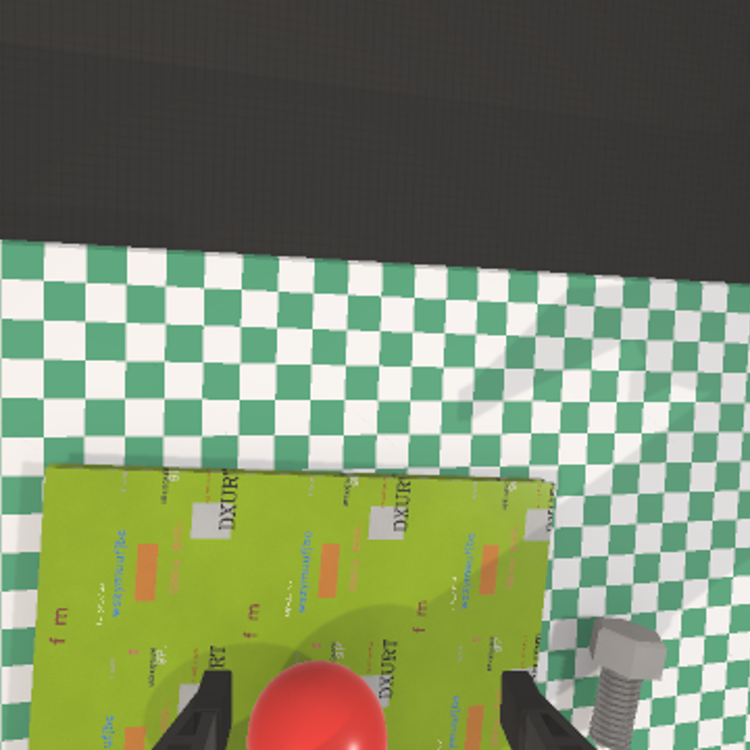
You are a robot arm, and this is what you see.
How far would the fingers have to move in a straight line to touch the book?
The distance separating the book from the fingertips is 136 mm.
Checking: how far is the bolt from my camera right now?
The camera sees the bolt at a depth of 324 mm.
What is the ball's position relative to the fingertips, in the tool frame?
To land the fingertips on the ball, translate the gripper 13 mm left, 58 mm down and 84 mm forward.
